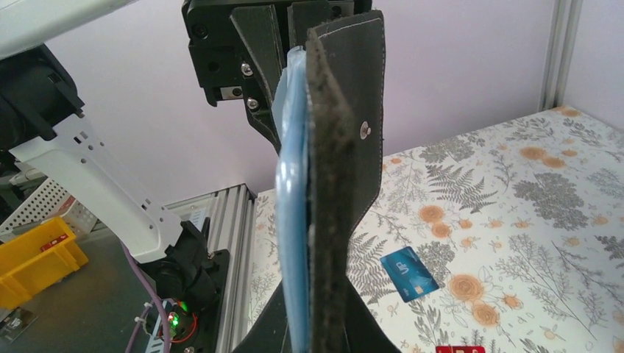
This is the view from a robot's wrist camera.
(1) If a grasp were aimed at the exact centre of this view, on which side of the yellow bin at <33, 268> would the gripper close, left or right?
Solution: right
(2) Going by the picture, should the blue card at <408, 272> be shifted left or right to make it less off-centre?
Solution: left
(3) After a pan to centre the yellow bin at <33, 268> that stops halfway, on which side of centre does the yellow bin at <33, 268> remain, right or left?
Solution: left
